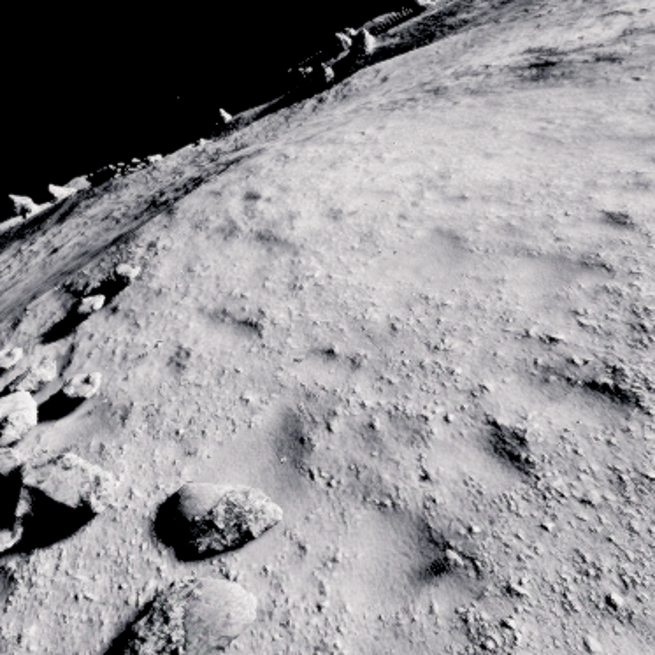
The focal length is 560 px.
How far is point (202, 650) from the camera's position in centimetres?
397

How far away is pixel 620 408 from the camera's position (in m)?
5.11

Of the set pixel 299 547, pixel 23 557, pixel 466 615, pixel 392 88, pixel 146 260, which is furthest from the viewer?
pixel 392 88

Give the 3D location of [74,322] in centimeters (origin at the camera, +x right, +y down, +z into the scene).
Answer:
(-425, -8, 898)

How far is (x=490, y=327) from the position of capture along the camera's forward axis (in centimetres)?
639

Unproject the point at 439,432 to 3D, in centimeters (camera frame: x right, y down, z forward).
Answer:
(102, 100, 533)

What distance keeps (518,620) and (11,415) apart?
5888mm

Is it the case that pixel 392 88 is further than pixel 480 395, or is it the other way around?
pixel 392 88

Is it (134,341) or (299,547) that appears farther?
(134,341)

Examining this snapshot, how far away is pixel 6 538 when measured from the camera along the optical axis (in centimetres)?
516

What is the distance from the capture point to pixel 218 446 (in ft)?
19.0

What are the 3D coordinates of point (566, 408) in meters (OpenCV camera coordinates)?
(2.09, 0.74, 5.24)

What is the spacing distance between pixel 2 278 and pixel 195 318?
1884 cm

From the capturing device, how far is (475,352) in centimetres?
612

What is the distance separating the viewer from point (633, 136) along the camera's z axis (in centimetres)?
1010

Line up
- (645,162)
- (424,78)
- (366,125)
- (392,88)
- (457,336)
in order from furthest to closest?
(392,88) → (424,78) → (366,125) → (645,162) → (457,336)

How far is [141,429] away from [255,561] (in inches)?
96.9

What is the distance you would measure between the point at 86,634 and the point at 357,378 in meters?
3.58

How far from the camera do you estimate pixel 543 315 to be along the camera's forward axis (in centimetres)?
637

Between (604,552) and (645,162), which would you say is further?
(645,162)

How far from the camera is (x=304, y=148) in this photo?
15.4 m

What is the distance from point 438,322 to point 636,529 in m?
3.05

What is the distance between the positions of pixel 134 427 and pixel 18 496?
1.45m
